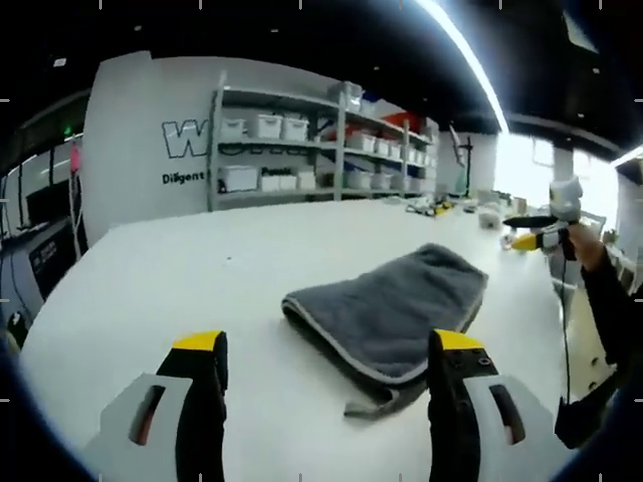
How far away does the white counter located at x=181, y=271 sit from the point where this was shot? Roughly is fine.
336 millimetres or so.
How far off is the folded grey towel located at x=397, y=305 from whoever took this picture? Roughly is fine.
It's 245 millimetres away.
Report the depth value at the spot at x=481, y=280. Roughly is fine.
I'd say 292 millimetres.
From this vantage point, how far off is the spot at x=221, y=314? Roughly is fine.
Close to 244 millimetres.
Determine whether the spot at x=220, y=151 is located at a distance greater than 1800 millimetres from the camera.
yes
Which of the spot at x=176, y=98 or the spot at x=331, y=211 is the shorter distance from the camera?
It looks like the spot at x=331, y=211 is nearer.
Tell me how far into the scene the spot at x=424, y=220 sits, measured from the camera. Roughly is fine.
The depth is 920 millimetres.
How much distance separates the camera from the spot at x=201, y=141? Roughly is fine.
It's roughly 2022 millimetres from the lens.
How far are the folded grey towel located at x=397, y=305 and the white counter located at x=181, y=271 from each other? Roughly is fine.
Straight line: 375 millimetres.
